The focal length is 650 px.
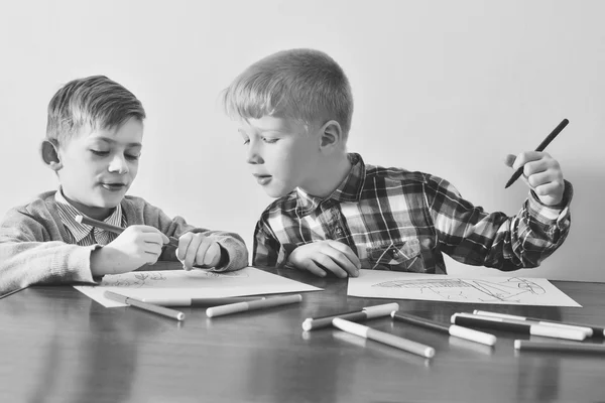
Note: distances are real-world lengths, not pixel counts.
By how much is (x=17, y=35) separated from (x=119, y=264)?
0.76 m

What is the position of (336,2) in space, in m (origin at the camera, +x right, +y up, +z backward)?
(0.06, 0.37, -1.21)

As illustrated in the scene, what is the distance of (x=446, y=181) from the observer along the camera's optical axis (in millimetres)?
1134

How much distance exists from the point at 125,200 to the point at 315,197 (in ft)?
1.05

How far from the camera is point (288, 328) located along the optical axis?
0.56 meters

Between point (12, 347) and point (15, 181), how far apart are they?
957mm

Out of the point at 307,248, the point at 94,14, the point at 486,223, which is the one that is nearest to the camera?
the point at 307,248

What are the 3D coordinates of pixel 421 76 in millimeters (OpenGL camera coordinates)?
(218, 229, -1191)

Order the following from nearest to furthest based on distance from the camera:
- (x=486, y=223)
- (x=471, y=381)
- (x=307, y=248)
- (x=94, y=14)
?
(x=471, y=381) → (x=307, y=248) → (x=486, y=223) → (x=94, y=14)

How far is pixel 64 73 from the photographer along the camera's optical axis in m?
1.31

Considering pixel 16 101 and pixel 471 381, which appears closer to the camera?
pixel 471 381

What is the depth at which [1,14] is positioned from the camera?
1.31 meters

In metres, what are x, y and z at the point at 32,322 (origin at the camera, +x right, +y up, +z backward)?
(-0.23, -0.10, -0.56)

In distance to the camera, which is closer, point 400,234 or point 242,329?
point 242,329

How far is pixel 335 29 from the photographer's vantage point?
1219mm

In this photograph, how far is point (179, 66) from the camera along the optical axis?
50.3 inches

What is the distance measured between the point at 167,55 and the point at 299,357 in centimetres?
94

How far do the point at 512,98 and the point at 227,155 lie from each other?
542 mm

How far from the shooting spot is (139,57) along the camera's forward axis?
129 centimetres

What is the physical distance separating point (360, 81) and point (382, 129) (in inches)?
3.9

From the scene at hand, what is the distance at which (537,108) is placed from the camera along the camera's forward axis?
3.80 feet

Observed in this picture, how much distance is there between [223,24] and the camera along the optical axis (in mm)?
1253

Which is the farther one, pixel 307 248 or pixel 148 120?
pixel 148 120
